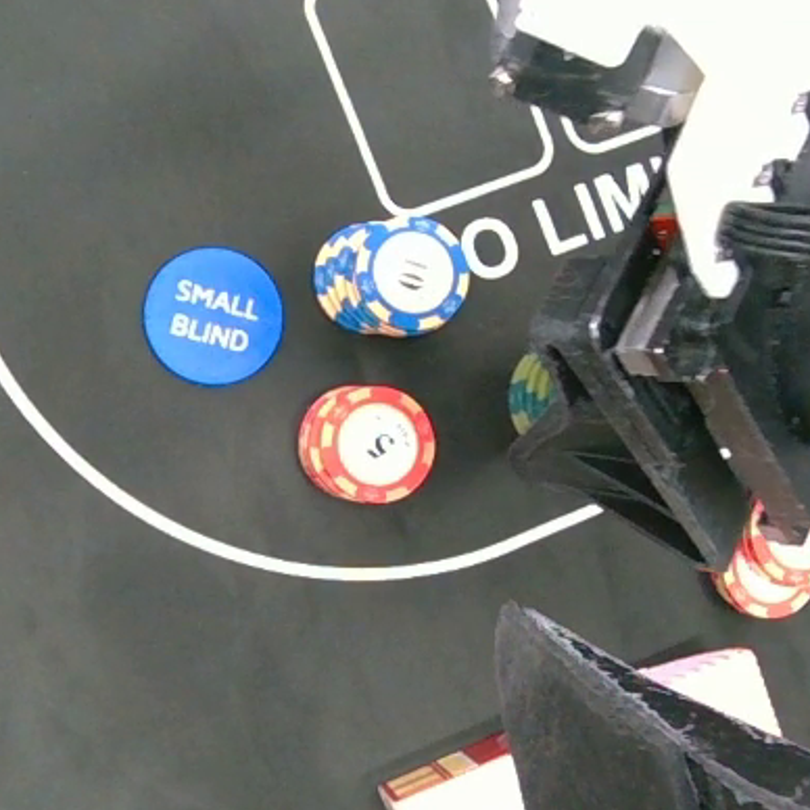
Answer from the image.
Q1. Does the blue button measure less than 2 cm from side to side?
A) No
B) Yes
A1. A) No

